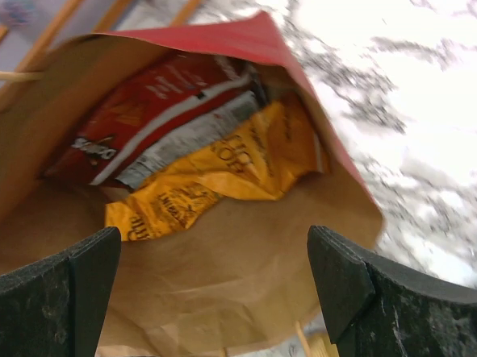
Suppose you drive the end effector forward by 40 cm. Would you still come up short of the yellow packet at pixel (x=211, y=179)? nope
